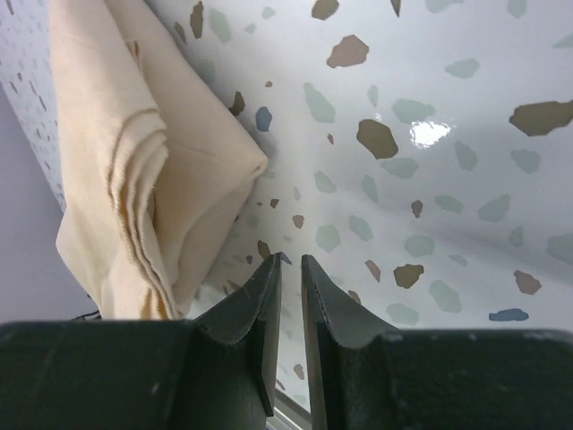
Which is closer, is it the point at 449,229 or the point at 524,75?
the point at 524,75

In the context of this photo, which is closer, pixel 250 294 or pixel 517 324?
pixel 250 294

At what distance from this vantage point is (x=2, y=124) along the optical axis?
1.991 ft

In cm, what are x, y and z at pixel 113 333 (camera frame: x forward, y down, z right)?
(3.3, 1.1, -1.7)

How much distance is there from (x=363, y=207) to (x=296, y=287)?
9.5cm

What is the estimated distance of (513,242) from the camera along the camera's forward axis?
0.443 feet

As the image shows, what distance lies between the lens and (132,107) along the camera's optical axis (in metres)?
0.149

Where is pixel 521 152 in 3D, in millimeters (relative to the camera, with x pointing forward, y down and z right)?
(120, -23, 79)

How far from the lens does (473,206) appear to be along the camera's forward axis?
140mm

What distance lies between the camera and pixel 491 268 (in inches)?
5.74

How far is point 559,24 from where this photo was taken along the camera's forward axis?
0.100 meters

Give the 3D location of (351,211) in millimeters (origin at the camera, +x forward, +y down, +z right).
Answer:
(184, -5, 30)

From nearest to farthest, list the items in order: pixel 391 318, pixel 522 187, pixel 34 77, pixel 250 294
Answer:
pixel 250 294, pixel 522 187, pixel 391 318, pixel 34 77

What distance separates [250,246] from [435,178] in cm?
15.6

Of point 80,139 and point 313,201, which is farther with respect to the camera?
point 80,139

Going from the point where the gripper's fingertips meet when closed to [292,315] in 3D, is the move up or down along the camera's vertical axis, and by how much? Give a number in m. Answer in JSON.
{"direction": "down", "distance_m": 0.055}

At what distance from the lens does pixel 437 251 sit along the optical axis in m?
0.160

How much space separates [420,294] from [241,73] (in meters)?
0.151

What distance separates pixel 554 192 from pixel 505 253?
3.1cm

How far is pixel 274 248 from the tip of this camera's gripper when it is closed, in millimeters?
97

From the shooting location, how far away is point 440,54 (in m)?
0.123

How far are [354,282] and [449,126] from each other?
106mm

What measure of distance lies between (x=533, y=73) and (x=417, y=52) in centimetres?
3.9

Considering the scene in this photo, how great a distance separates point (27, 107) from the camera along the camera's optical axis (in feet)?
1.687

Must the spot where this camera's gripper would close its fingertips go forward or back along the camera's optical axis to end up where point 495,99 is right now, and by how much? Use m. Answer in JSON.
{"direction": "back", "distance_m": 0.031}

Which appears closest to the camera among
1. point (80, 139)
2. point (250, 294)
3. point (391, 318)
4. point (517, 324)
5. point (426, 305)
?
point (250, 294)

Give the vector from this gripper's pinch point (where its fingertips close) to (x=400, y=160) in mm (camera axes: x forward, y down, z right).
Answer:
(3, -44, 48)
